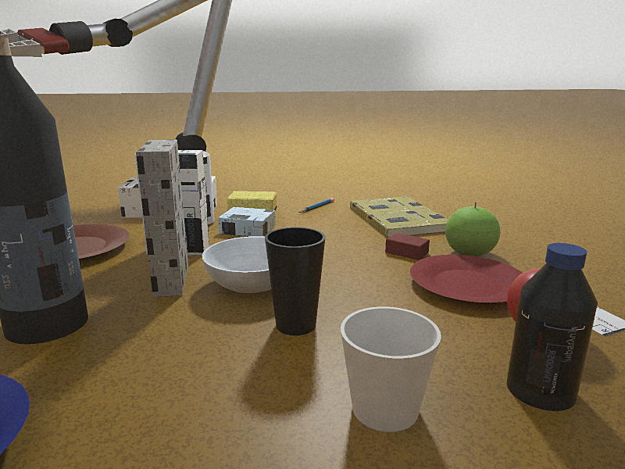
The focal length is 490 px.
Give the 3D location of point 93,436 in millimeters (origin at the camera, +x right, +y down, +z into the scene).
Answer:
(-180, 166, 401)

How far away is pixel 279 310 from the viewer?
544 millimetres

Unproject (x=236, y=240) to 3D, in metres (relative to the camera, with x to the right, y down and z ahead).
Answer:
(-0.111, 0.009, 0.714)

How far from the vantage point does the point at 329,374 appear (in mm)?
481

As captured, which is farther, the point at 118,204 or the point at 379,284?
the point at 118,204

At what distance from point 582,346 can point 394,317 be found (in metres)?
0.158

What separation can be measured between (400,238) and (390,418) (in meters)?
0.420

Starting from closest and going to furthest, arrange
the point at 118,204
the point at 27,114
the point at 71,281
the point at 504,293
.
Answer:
the point at 27,114
the point at 71,281
the point at 504,293
the point at 118,204

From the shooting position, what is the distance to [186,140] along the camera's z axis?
1.087 meters

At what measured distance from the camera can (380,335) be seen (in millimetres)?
449

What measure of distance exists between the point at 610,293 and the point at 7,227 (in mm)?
725

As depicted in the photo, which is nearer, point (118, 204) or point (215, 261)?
point (215, 261)

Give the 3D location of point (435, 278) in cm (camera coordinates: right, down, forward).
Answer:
(17.2, 6.2, 68.6)

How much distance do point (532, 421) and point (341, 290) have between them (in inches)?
11.63

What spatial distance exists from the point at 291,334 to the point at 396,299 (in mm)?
159

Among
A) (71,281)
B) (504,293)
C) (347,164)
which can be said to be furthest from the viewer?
(347,164)

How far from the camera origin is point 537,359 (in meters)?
0.423

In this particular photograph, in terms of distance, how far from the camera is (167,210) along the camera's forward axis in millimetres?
603

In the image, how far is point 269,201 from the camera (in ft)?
3.164

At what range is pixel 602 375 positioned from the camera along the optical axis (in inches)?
18.94

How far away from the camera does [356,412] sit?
41.9cm
